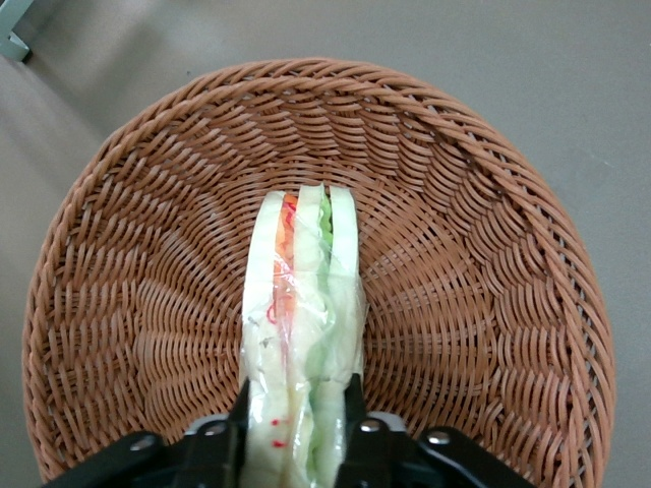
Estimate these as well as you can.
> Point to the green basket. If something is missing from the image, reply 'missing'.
missing
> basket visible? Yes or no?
Yes.
